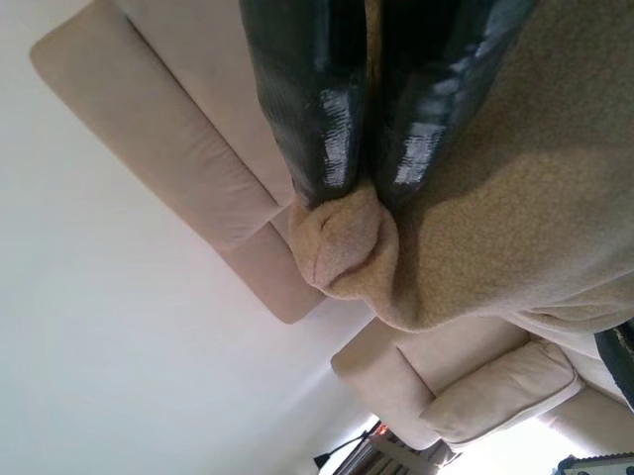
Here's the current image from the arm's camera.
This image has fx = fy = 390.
### Check: the fabric at 342,243 nearer than 40mm to camera?
[1] No
[2] Yes
1

### I want to know how far the point at 456,277 is from the camera.
[1] 93mm
[2] 437mm
[3] 948mm
[4] 202mm
1

### Estimate depth: the point at 441,223.
[1] 186mm
[2] 93mm
2

### What's the as-the-crow-flies distance from the fabric at 342,243 to the point at 441,223 (mm)?
28mm

### Is it more than 50mm from the camera to the point at 355,184?
[1] Yes
[2] No
1

### I need the actual distance from the point at 536,39 to the point at 438,243, not the on-screen one.
[1] 28mm
[2] 45mm
[3] 74mm
2

